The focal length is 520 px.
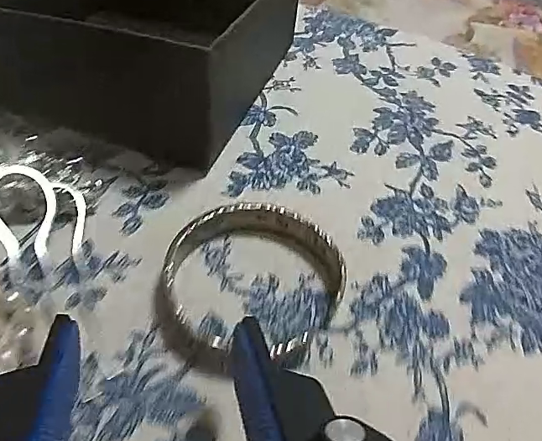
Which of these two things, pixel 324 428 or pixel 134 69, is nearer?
pixel 324 428

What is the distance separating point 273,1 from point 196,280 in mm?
130

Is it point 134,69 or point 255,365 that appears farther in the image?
point 134,69

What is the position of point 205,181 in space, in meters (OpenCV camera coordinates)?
(-0.026, -0.016, 0.205)

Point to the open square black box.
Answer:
(132,32)

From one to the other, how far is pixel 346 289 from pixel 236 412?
0.059 m

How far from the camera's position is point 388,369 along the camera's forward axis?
158mm

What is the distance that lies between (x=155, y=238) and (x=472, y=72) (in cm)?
23.0

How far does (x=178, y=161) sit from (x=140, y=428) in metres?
0.110

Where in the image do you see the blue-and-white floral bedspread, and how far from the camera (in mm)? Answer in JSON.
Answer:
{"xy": [536, 269], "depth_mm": 195}

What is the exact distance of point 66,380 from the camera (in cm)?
9.8

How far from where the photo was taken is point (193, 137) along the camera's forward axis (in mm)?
195

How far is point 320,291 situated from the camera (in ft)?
0.576

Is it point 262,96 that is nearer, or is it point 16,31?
point 16,31

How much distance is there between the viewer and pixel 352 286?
0.179m

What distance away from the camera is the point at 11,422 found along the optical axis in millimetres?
74

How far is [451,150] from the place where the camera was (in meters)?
0.240

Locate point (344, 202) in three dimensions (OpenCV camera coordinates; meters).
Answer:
(0.030, -0.007, 0.206)

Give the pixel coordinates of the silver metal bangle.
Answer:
(252, 277)

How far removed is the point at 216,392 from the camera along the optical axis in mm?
146
